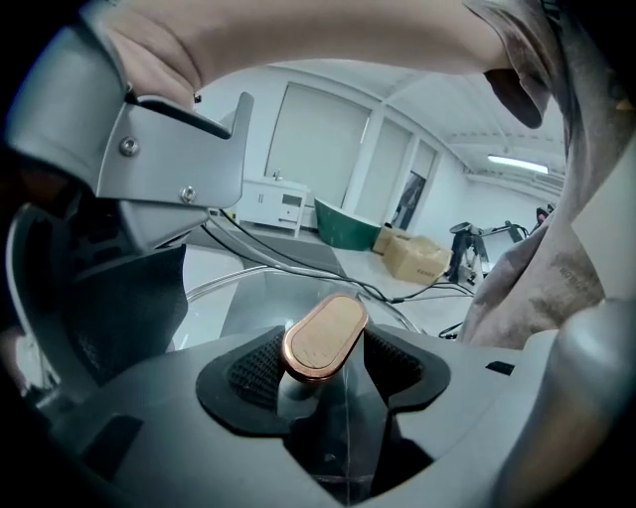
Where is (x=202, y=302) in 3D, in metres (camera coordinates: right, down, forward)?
(-0.142, 0.058, 0.145)

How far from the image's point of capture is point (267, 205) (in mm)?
2193

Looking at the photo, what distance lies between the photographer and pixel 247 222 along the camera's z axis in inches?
96.56

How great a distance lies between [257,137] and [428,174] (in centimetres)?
385.2

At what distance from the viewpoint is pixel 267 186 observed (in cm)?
205.9

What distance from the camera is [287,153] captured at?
2.38m

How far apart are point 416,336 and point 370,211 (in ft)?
11.32

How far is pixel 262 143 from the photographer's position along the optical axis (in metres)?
2.15

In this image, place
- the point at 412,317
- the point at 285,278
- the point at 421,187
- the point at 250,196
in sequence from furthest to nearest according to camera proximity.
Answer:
the point at 421,187 > the point at 250,196 > the point at 412,317 > the point at 285,278

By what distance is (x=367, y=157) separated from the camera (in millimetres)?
2598

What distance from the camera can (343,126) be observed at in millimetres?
2323

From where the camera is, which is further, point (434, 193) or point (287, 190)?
point (434, 193)

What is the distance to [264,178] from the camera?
7.476 feet

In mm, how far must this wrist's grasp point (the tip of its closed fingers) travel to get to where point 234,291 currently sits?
140

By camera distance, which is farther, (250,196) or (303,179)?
(303,179)

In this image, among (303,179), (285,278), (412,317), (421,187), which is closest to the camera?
(285,278)

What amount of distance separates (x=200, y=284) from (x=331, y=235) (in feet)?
7.84

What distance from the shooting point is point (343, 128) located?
7.690 feet

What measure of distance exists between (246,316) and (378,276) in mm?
2145

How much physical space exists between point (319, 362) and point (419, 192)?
434.5 cm

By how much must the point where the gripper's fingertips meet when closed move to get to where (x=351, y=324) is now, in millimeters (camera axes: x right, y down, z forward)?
(11, -5, -16)

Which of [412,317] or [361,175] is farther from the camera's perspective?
[361,175]

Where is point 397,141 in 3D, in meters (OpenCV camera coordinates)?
(1.578, -2.400, 2.595)

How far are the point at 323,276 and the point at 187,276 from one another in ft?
0.69

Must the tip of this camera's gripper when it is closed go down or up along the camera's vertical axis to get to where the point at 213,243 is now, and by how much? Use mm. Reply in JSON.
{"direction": "up", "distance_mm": 72}

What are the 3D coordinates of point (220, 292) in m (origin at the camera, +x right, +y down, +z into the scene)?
(-0.130, 0.050, 0.166)

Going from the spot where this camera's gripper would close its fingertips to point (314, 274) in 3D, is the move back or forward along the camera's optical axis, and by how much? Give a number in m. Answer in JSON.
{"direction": "forward", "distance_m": 0.134}
